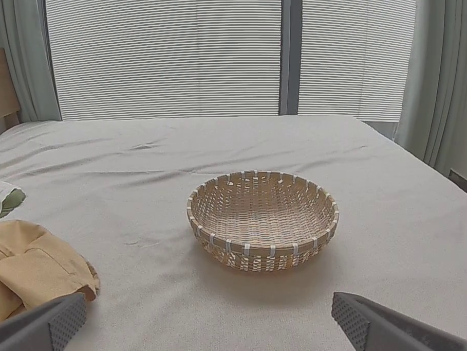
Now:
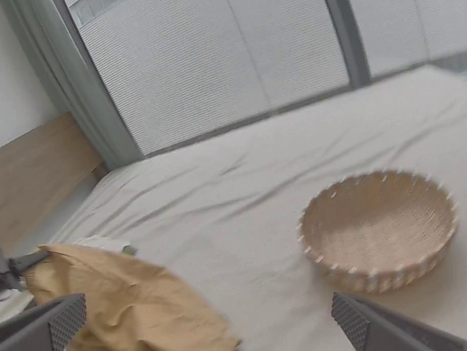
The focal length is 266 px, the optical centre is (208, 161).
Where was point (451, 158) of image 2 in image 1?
[346, 186]
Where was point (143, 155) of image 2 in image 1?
[61, 116]
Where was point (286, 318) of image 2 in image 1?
[156, 281]
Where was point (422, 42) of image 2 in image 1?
[351, 97]
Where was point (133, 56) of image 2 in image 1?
[87, 18]
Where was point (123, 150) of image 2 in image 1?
[43, 106]
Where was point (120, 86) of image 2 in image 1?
[63, 42]
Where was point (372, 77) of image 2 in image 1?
[299, 113]
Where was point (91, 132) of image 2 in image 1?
[18, 78]
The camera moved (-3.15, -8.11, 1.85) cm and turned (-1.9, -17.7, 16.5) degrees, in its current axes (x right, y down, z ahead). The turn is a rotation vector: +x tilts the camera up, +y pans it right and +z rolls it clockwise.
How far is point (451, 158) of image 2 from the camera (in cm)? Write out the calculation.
Same point in image 1: (346, 186)
Lens distortion: too large to triangulate
Depth by eye ~ 49.7 cm
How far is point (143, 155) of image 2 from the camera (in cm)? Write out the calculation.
Same point in image 1: (61, 116)
Lens distortion: too large to triangulate
Depth by eye ~ 165.6 cm
